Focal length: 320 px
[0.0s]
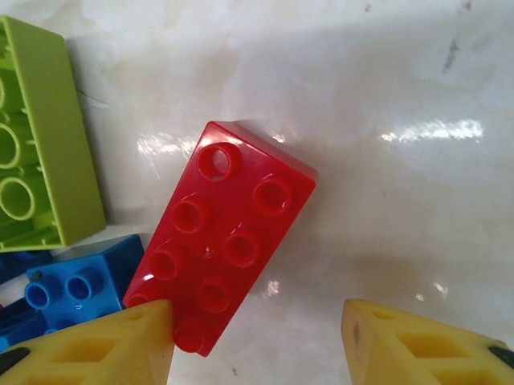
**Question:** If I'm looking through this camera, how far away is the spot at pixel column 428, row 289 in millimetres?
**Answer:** 95 mm

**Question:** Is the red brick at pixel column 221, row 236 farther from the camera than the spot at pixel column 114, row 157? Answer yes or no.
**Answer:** No

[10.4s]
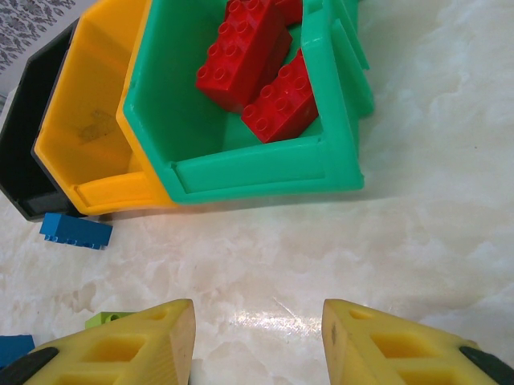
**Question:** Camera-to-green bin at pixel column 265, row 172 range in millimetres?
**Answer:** 161 mm

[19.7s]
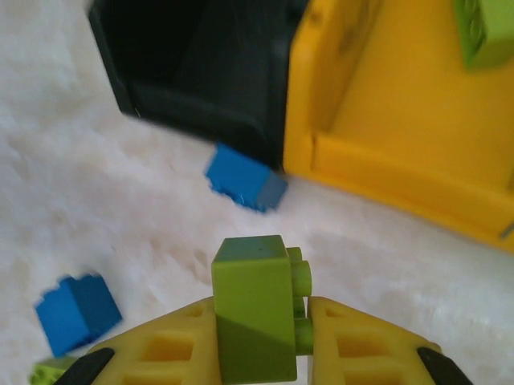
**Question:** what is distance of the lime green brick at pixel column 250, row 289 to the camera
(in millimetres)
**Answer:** 76 mm

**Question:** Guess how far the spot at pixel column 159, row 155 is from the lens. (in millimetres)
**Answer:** 234 mm

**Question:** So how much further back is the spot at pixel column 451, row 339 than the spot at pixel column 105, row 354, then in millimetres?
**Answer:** 103 mm

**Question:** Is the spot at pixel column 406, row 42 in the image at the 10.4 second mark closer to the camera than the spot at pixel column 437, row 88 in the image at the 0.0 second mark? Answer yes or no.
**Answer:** No

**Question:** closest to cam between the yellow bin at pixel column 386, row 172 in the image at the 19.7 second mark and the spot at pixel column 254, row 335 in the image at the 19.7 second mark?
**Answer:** The spot at pixel column 254, row 335 in the image at the 19.7 second mark

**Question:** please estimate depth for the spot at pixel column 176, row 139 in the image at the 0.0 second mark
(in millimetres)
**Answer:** 102 mm

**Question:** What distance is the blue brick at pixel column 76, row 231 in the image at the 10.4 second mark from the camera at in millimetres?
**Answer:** 272 mm

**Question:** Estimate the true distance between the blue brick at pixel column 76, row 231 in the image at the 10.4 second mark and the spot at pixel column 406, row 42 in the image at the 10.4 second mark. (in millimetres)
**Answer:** 285 mm

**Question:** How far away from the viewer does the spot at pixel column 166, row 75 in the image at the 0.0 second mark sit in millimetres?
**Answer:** 99 mm

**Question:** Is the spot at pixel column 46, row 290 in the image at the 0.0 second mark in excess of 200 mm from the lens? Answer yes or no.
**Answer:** No

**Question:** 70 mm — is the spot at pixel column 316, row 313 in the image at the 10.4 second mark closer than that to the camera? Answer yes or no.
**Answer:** No

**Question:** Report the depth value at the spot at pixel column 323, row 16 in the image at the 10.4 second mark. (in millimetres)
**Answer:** 117 mm

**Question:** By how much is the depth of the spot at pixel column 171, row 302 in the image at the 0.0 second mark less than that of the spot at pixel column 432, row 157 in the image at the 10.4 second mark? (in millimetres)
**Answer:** 63 mm

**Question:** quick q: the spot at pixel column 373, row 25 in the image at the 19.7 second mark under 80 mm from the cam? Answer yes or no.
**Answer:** No

